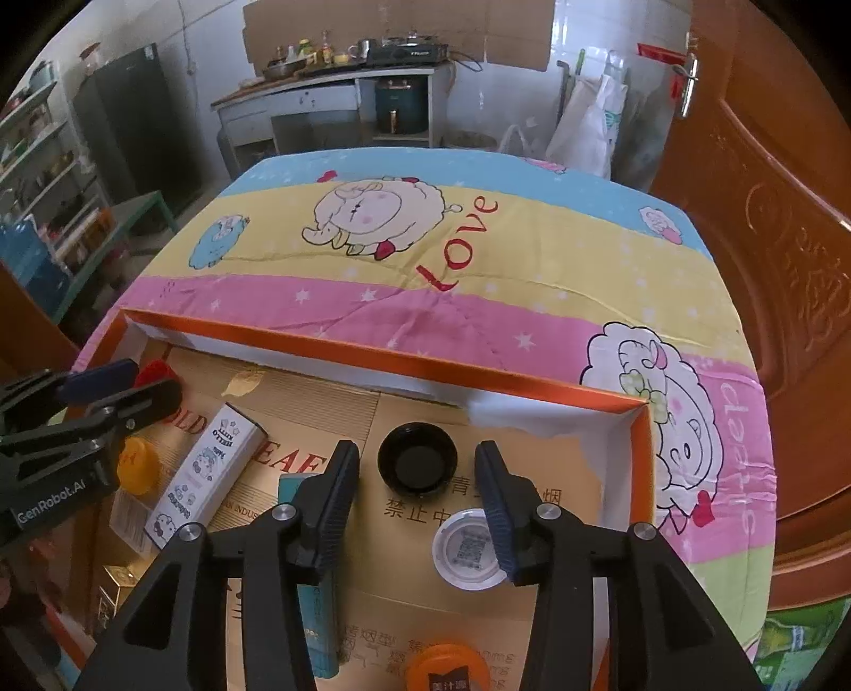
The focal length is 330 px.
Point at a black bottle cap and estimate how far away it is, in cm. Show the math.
Location: (418, 456)
Edges: (377, 459), (457, 459)
Size in the image = 457 − 377 = 80 px
Physical size ≈ 3.0 cm
Distance = focal length × physical size / size in the image = 330 × 3.0 / 80 = 12.4 cm
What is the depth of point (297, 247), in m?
0.213
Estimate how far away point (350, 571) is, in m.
0.104
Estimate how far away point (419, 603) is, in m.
0.098
